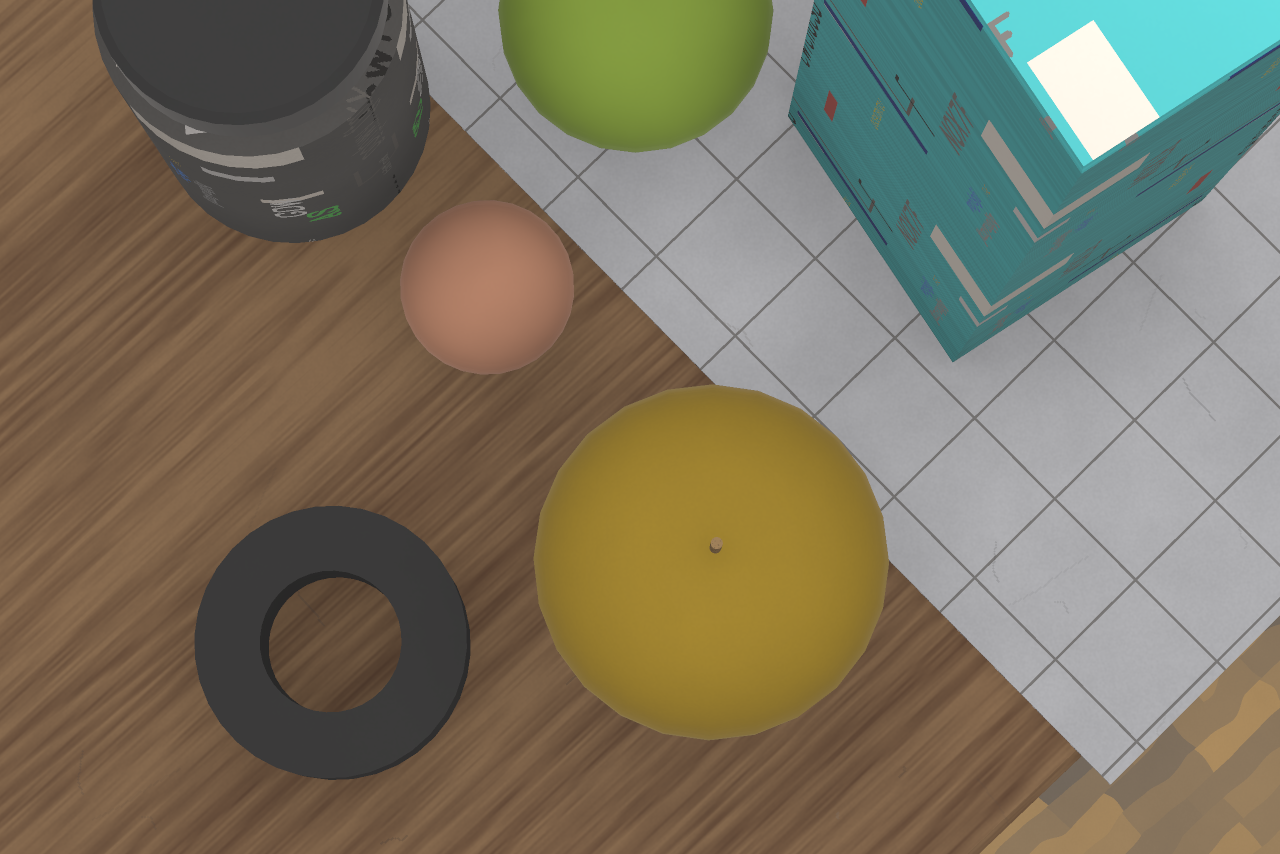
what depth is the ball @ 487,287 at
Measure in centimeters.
73.6 cm.
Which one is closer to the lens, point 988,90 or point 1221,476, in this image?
That would be point 988,90.
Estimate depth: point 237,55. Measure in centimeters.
Roughly 65.6 cm.
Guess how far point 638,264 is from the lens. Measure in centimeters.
About 77.6 cm.
